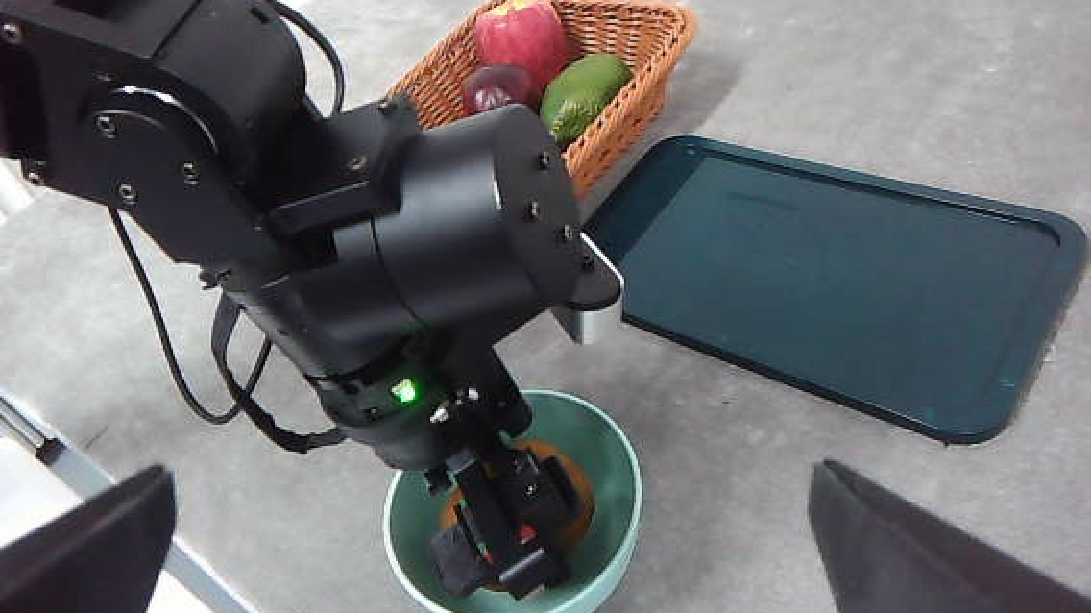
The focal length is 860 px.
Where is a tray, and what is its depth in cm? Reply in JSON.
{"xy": [842, 285], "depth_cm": 48.8}
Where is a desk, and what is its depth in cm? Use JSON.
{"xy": [938, 33], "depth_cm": 62.5}
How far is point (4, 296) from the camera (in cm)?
71.3
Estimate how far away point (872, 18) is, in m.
0.659
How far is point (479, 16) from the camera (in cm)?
67.3
